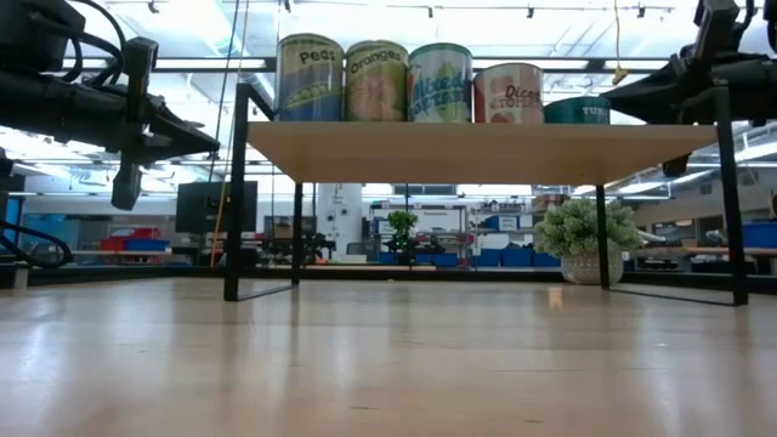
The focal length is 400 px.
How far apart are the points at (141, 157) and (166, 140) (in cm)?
3.4
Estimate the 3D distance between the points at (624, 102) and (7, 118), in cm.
61.2
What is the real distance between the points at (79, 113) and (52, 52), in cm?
6.6
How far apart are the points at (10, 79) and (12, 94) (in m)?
0.014
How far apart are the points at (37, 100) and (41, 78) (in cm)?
2.5
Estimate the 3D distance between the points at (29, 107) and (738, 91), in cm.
66.5
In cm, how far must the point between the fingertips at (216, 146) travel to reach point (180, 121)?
4.5
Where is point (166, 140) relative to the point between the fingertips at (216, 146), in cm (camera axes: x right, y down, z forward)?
-4.8, -0.3, -2.0
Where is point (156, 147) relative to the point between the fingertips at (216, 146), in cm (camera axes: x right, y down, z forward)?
-4.5, 0.9, -4.5
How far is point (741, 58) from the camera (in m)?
0.394
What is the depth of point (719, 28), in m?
0.339
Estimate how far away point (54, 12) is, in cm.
38.4
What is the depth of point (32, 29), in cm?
37.2
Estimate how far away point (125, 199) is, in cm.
43.2
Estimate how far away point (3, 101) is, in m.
0.362
